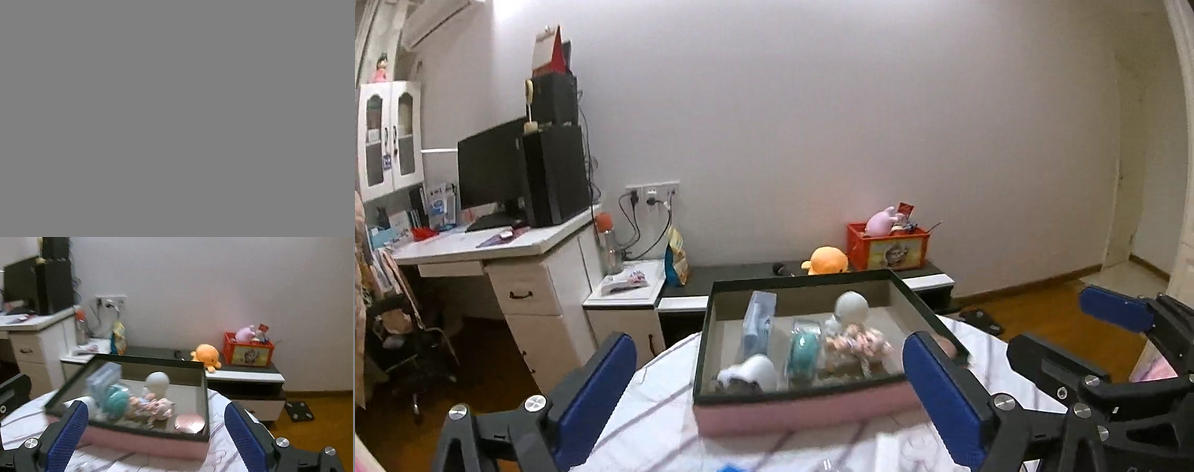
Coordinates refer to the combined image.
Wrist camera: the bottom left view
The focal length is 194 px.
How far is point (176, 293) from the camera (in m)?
1.28
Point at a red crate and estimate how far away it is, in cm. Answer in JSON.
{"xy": [248, 352], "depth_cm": 114.1}
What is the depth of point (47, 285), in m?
1.06
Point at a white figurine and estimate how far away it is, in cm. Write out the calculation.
Location: (157, 381)
Opposite edges: (148, 374), (166, 391)
Size in the image = sqrt((166 - 148)^2 + (391 - 374)^2) = 25 px
True size ≈ 4.6 cm
Depth = focal length * true size / size in the image = 194 * 4.6 / 25 = 35.7 cm
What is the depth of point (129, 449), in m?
0.27
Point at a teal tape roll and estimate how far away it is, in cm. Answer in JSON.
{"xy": [116, 397], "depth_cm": 34.0}
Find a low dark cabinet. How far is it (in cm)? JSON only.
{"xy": [246, 378], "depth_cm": 104.4}
